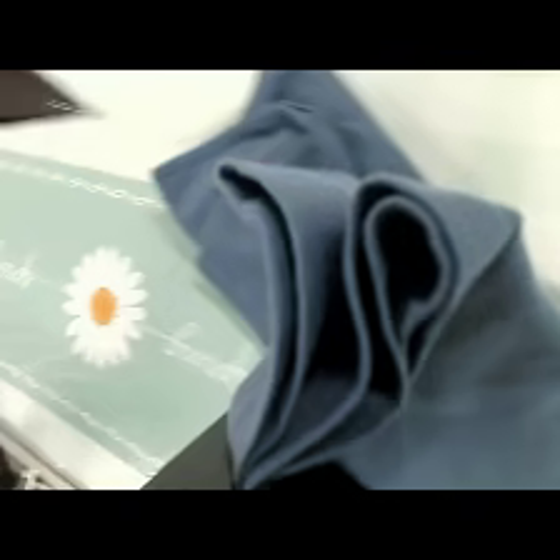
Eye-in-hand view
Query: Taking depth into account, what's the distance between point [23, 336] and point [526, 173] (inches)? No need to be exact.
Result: 21 in
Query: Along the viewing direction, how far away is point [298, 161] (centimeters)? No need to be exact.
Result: 45 cm
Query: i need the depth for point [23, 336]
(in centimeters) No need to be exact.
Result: 67 cm
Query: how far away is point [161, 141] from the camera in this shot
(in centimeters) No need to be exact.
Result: 55 cm
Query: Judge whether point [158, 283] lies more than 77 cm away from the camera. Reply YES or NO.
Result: NO
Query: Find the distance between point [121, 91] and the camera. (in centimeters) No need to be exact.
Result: 59 cm
